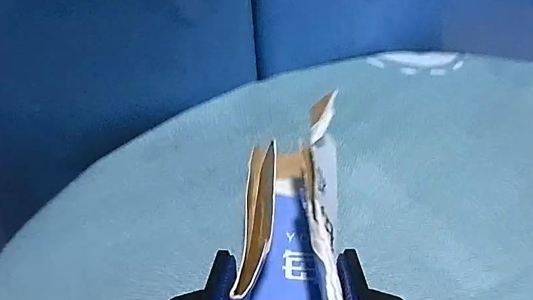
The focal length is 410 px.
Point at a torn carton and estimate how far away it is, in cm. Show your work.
Location: (285, 293)
Edges: (245, 225), (335, 223)
Apparent size = sqrt((335 - 245)**2 + (225 - 223)**2) = 90 px
True size ~ 2.8 cm
Distance from the camera = focal length * true size / apparent size = 410 * 2.8 / 90 = 12.8 cm
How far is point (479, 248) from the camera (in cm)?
14.7
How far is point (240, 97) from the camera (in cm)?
20.4
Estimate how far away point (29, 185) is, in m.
0.19
